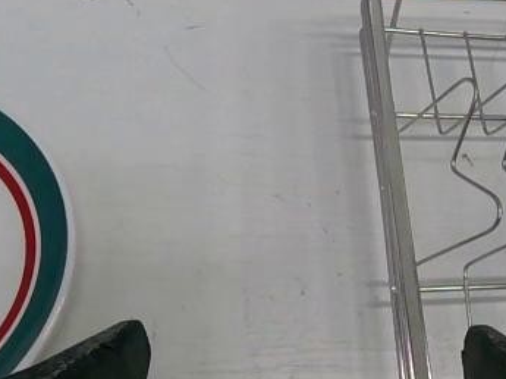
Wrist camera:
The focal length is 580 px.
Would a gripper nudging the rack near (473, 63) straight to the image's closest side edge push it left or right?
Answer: right
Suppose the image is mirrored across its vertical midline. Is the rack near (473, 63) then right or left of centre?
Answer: left
